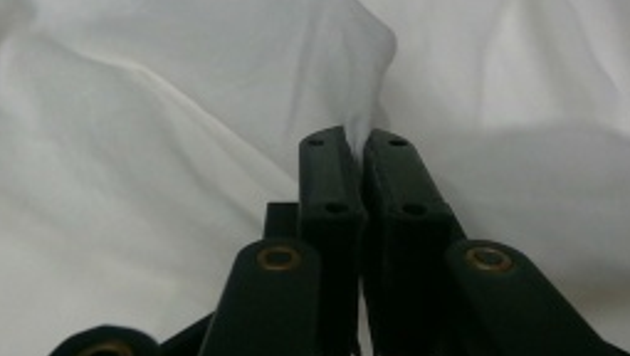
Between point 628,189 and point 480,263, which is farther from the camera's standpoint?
point 628,189

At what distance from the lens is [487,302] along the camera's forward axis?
0.216ft

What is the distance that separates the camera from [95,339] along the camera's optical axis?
6.2 centimetres

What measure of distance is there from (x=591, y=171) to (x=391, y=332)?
0.371 feet

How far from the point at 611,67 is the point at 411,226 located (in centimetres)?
14.3

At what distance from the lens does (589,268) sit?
5.90 inches

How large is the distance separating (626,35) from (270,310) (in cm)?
18.1

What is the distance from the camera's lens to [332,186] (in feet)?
0.29

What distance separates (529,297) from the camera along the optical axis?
0.217 ft

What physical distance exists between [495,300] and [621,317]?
0.10 meters

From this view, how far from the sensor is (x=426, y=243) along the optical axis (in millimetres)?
78

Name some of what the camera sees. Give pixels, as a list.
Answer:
- dress (144, 40)

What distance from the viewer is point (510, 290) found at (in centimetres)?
6.8

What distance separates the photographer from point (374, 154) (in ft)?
0.32

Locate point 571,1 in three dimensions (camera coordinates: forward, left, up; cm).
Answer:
(19.6, -9.4, 6.5)

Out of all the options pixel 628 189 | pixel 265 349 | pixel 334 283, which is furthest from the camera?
pixel 628 189

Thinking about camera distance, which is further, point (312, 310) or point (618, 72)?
point (618, 72)

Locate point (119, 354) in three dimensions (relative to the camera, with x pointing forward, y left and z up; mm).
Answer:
(61, 22, -20)
